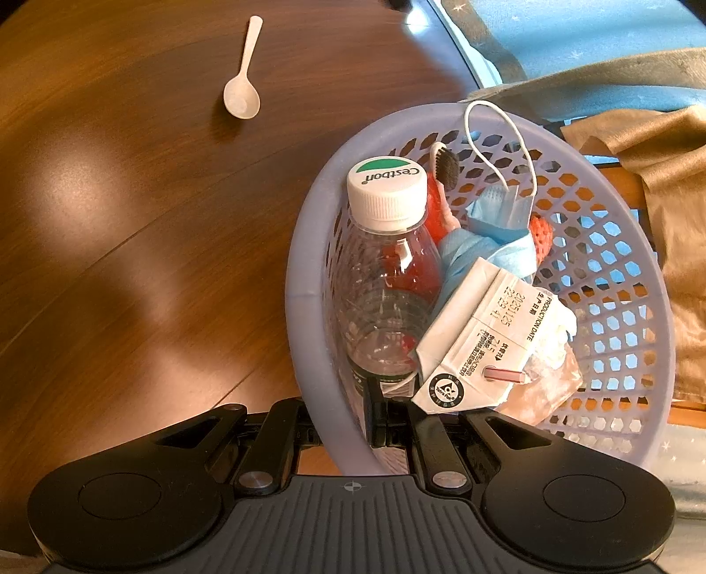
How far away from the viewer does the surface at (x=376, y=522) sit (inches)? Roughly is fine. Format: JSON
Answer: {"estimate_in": 2}
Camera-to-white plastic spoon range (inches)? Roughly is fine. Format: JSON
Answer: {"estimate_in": 9}
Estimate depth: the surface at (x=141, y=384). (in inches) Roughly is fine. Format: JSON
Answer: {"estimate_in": 8}
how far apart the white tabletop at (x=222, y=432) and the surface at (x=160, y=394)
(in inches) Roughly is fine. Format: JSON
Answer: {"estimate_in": null}
